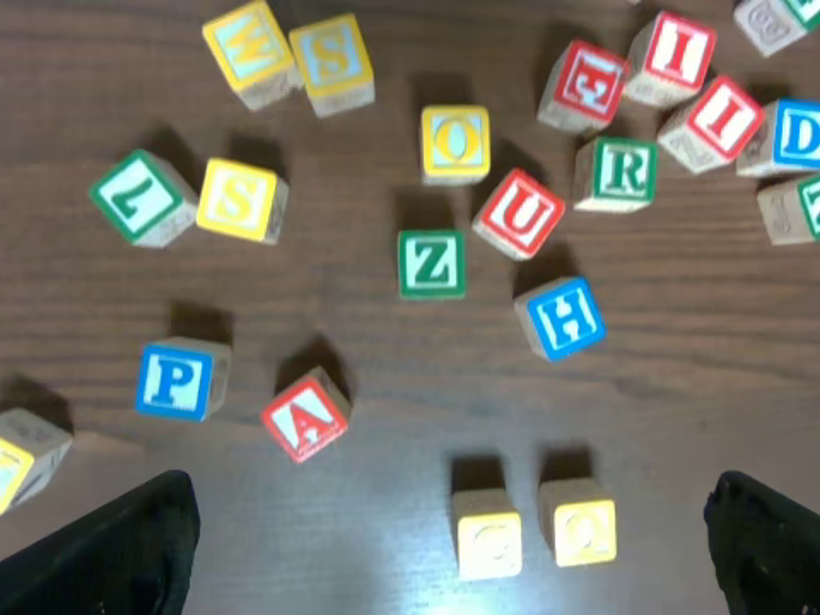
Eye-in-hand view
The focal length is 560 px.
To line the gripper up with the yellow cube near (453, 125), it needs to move 3 millimetres to the right.
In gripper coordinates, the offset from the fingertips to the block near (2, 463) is 191 millimetres to the left, 92 millimetres down and 111 millimetres forward.
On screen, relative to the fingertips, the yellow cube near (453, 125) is higher.
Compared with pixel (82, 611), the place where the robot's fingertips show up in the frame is higher.
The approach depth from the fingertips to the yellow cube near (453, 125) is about 186 millimetres.
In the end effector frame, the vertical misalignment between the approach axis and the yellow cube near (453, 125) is 36 millimetres up.
